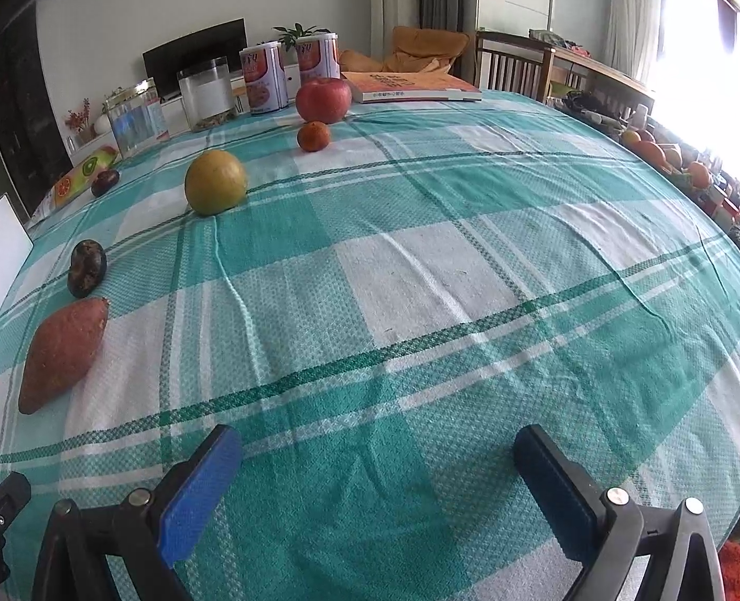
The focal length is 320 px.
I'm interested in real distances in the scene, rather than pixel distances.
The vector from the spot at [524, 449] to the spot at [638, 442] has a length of 6.5 cm.
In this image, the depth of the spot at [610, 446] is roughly 9.5 cm.
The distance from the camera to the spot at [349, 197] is 22.1 cm.
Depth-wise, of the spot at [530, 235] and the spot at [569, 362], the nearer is the spot at [569, 362].
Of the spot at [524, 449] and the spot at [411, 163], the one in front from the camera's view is the spot at [524, 449].
